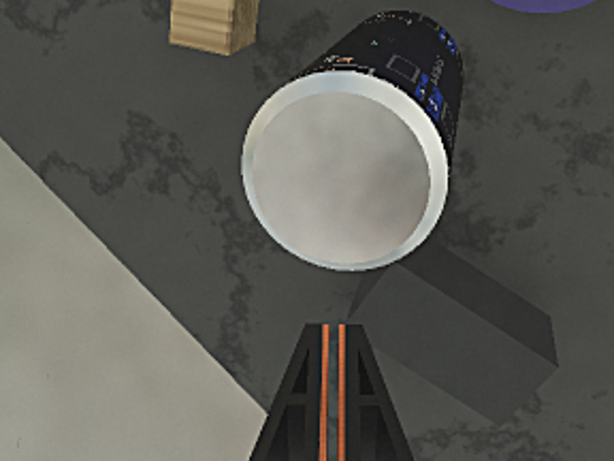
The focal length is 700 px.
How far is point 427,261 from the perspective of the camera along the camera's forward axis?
0.298 metres

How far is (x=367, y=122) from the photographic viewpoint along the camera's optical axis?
6.54 inches

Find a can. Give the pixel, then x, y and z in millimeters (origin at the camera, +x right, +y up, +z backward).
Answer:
(359, 146), at (13, 20, -169)

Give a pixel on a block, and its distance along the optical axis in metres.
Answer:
(457, 329), 0.288 metres

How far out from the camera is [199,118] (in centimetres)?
32.2

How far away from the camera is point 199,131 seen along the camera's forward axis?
0.325 m

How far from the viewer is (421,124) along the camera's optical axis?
0.165m
